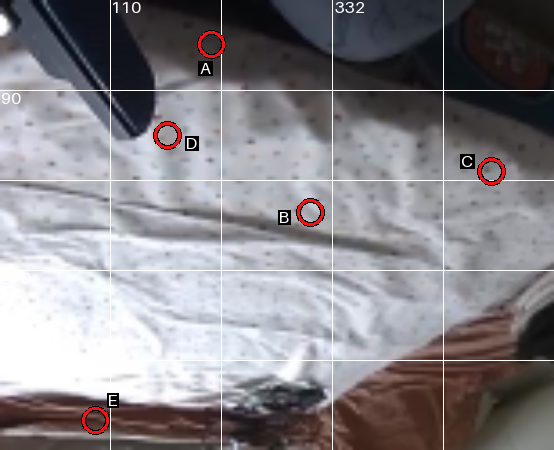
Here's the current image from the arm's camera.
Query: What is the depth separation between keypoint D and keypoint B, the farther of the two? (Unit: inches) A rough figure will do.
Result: 4 in
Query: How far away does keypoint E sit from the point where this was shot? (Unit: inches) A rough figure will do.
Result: 40 in
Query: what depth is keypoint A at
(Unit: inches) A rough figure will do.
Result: 14 in
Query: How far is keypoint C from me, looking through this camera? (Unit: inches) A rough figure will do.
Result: 18 in
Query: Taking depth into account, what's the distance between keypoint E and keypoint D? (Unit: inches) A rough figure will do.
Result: 33 in
